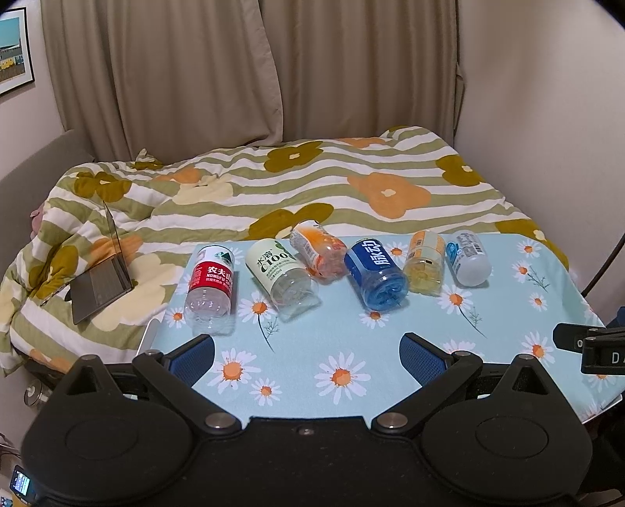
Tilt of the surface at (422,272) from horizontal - 87 deg
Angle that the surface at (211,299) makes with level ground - 64 deg
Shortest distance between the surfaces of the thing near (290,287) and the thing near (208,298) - 2.2 cm
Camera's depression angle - 41 deg
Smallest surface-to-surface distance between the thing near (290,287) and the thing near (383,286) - 4.5 cm
